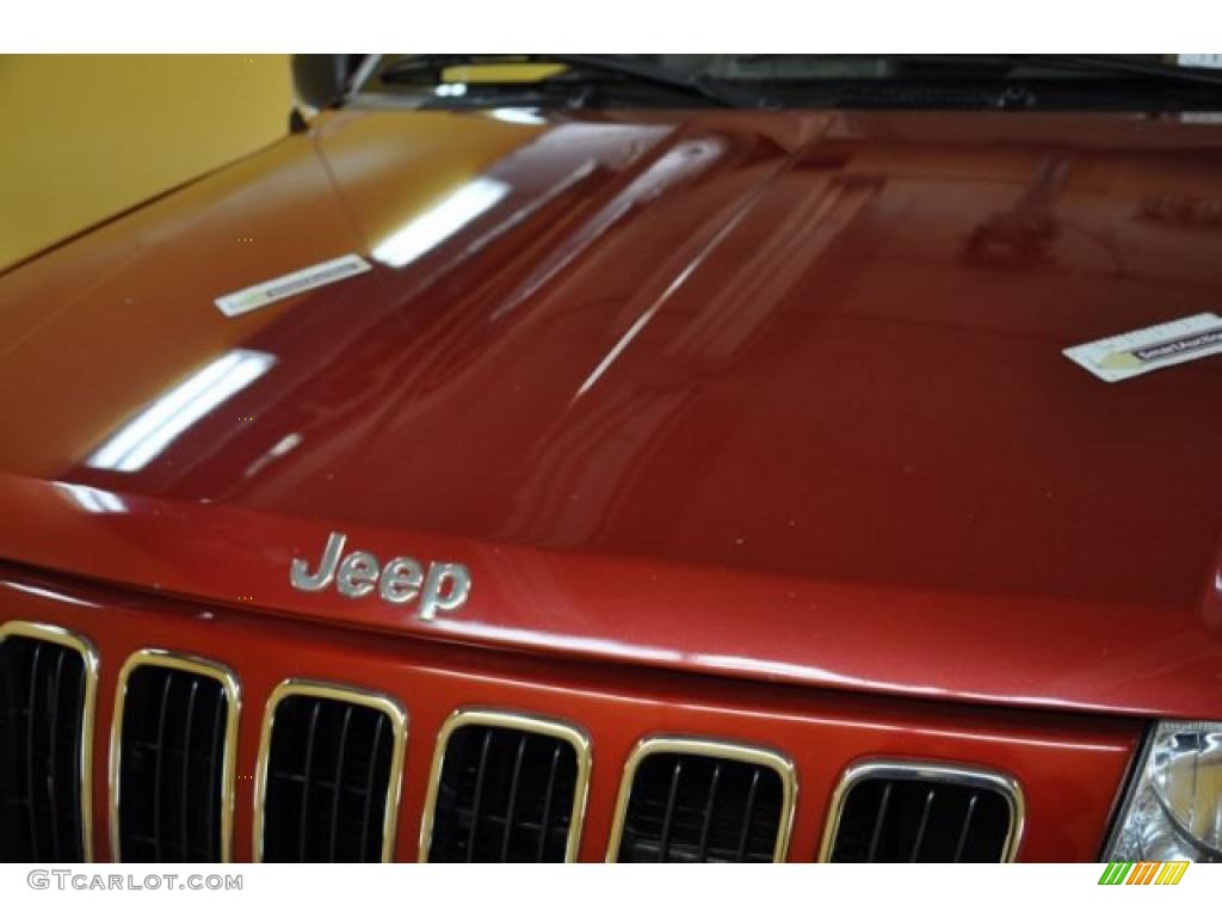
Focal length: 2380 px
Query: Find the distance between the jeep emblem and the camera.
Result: About 1.66 metres
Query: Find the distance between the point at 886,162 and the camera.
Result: About 2.18 metres
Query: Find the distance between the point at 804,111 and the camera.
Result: About 2.33 metres
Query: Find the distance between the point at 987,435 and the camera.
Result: About 1.71 metres
